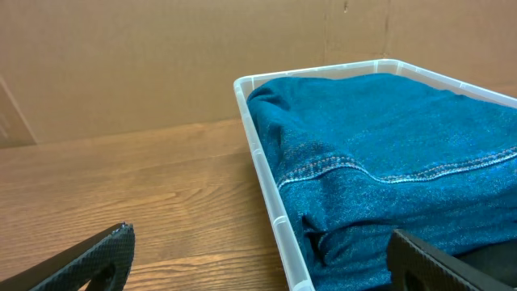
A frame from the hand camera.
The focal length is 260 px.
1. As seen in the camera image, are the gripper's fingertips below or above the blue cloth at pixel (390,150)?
below
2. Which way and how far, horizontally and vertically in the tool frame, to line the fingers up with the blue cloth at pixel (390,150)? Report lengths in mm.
right 113, down 31
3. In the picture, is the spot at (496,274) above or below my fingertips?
below
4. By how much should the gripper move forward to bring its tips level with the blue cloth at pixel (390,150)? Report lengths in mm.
131
